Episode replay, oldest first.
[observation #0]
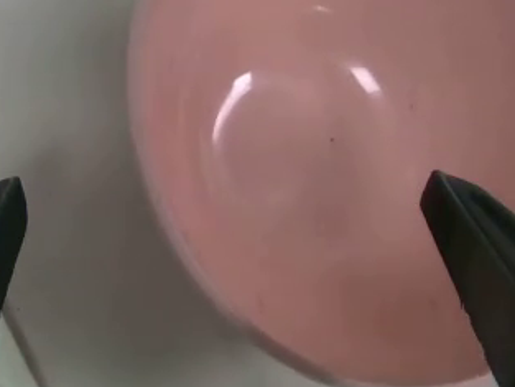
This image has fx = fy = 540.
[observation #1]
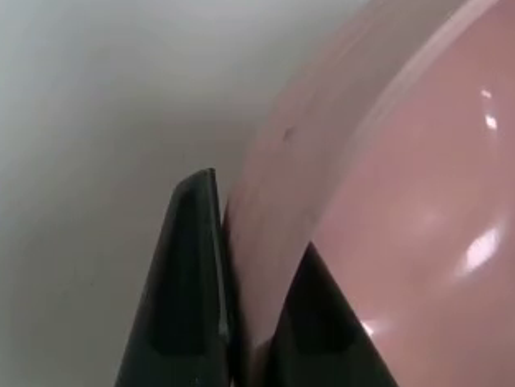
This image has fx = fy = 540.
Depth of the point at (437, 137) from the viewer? The depth is 148 millimeters.
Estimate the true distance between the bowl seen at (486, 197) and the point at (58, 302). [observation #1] It's about 129 millimeters.
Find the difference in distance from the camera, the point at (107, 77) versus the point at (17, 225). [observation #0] My estimate is 76 millimeters.
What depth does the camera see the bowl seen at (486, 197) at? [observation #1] I'd estimate 159 millimeters.
